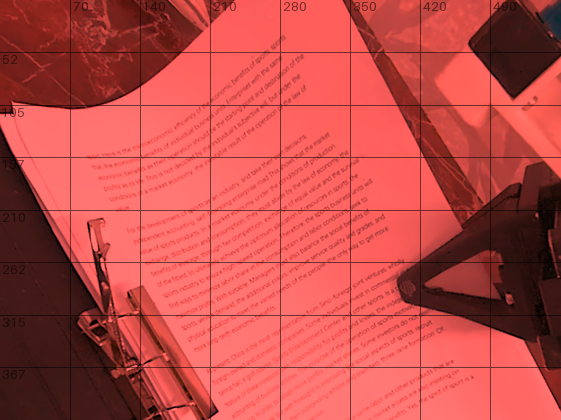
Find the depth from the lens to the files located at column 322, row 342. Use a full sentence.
The picture puts the files located at column 322, row 342 at a depth of 0.332 meters.
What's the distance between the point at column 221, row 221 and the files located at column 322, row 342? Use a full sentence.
distance from the point at column 221, row 221 to the files located at column 322, row 342 is roughly 0.092 meters
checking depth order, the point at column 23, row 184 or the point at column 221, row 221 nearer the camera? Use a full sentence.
Between the point at column 23, row 184 and the point at column 221, row 221, the one more in the foreground is the point at column 23, row 184.
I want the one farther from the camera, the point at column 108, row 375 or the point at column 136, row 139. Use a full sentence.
As for the point at column 108, row 375 and the point at column 136, row 139, the farther away is the point at column 136, row 139.
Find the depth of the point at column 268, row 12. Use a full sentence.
The distance between the lens and the point at column 268, row 12 is 0.327 meters.
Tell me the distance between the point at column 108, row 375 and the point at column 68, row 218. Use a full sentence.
The distance of the point at column 108, row 375 from the point at column 68, row 218 is about 0.078 meters.
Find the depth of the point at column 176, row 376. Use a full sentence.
The distance from the camera to the point at column 176, row 376 is 0.263 meters.
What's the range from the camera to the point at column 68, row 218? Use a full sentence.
Relative to the camera, the point at column 68, row 218 sits at a depth of 0.293 meters.
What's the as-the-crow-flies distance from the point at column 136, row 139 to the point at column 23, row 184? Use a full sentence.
In the real scene, the point at column 136, row 139 and the point at column 23, row 184 are separated by 0.076 meters, point to point.
